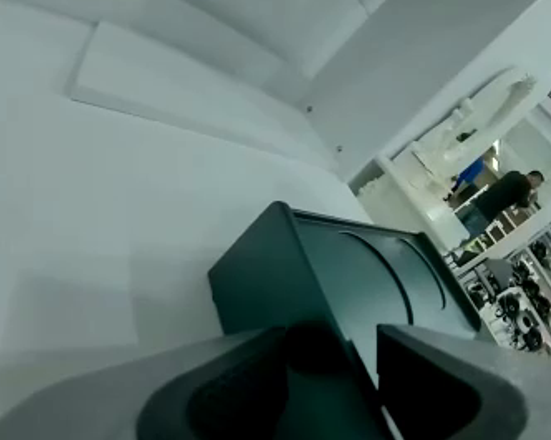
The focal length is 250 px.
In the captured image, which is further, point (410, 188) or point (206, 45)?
point (410, 188)

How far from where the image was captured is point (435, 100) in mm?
330

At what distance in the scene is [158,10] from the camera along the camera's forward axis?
0.285 meters

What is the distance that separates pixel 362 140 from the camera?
0.417 metres

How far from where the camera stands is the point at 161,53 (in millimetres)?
300

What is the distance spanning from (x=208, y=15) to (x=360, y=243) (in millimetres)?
398

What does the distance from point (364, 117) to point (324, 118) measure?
0.093m

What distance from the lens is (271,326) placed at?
0.132m

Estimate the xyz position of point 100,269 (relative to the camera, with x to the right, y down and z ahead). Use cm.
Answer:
(-10.0, 2.9, 13.3)

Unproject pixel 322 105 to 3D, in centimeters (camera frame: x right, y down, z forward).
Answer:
(9.3, -24.0, 48.4)

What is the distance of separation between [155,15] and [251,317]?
0.407 meters

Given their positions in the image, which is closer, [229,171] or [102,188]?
[102,188]

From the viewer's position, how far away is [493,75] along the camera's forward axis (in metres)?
0.692

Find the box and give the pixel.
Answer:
[344, 276]

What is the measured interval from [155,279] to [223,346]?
0.265 ft

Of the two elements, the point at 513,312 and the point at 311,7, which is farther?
the point at 513,312

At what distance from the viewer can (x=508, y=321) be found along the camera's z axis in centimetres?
234.3

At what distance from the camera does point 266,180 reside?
297mm
